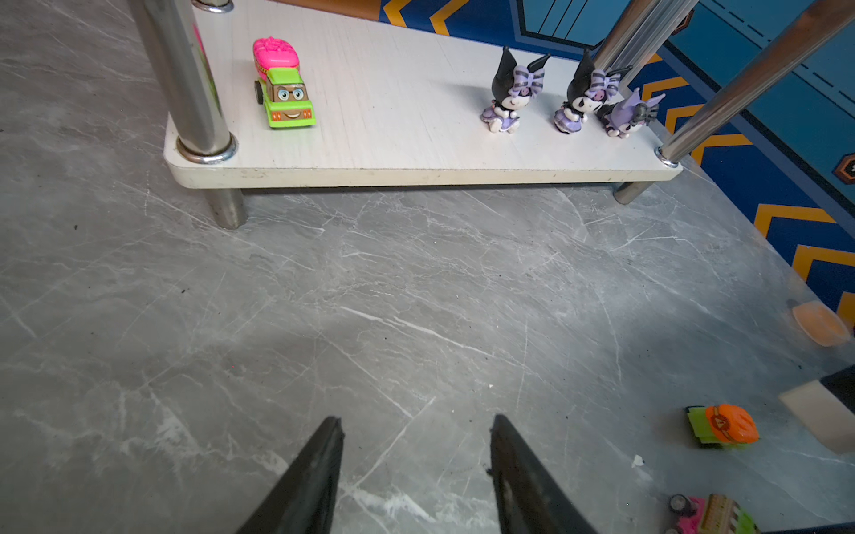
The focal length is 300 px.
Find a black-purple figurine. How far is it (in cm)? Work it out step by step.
Location: (518, 82)
Endpoints: (492, 83), (533, 97)
Size in the image = sqrt((533 - 492)^2 + (97 - 83)^2) = 43 px
True size ≈ 3.6 cm
Depth = focal length * true size / size in the image = 300 * 3.6 / 43 = 25.1 cm
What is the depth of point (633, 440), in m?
0.239
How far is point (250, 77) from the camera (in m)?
0.218
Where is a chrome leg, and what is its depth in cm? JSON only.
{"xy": [224, 199], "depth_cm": 20.2}
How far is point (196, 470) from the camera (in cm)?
15.7
